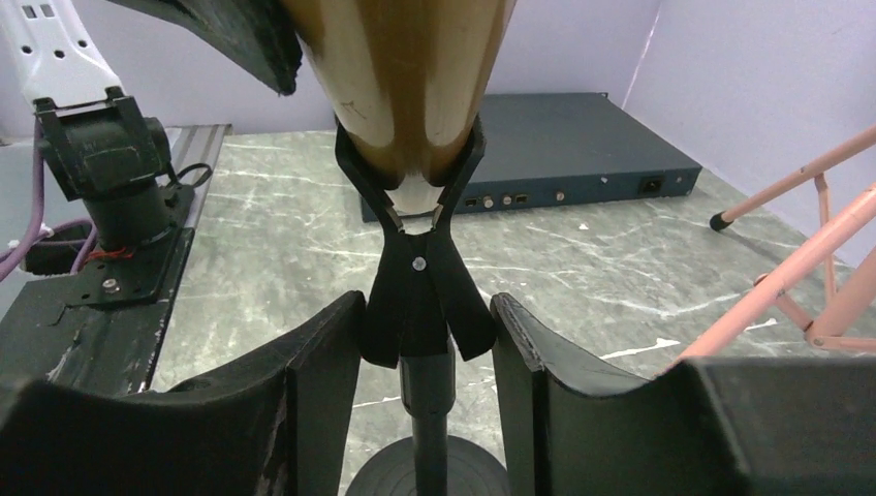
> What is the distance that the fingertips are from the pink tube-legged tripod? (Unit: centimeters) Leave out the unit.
35.2
